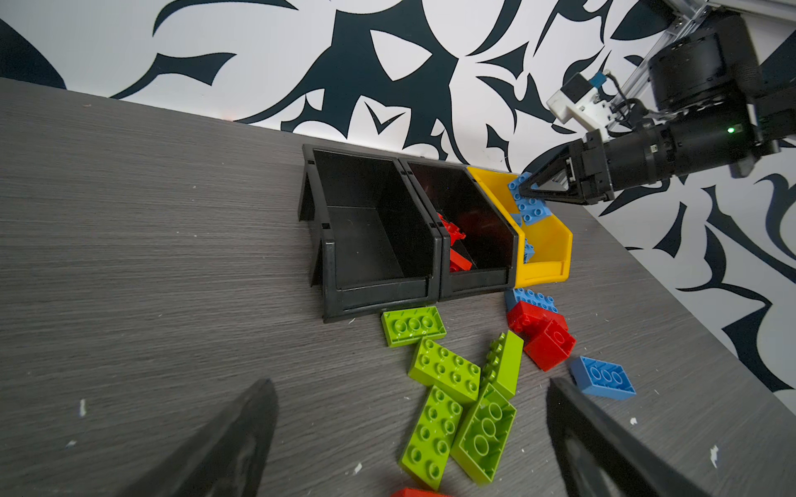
- If a robot that mixes up left and right were told to grab the one on the right in this view, which of the blue lego at pixel (601, 378) or the brick at pixel (443, 370) would it grab?
- the brick
- Should the operator aim the camera further right or left to push the yellow bin at pixel (548, 235) out of the frame sooner?
- left
- Shove the brick at pixel (443, 370) toward the blue lego at pixel (601, 378): does it go left or right in this picture?
- right
